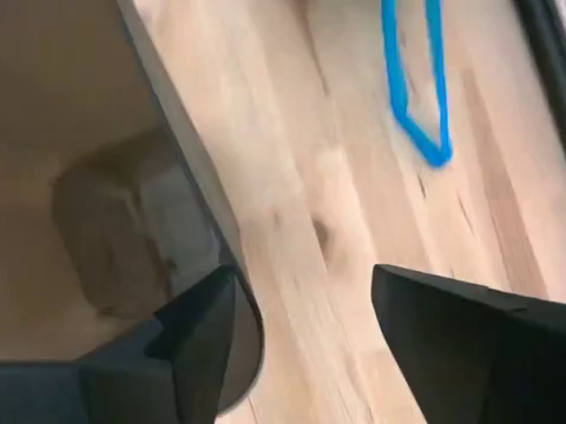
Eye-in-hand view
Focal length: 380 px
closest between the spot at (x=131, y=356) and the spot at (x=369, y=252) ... The spot at (x=131, y=356).
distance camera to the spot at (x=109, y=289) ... 32.3 centimeters.
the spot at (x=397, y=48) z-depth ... 34.7 centimeters.
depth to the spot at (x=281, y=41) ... 34.7 centimeters.
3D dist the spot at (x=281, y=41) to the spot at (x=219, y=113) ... 8.6 centimeters.
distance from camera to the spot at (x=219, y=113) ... 34.3 centimeters.
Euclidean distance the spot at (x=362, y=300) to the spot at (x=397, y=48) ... 22.8 centimeters.
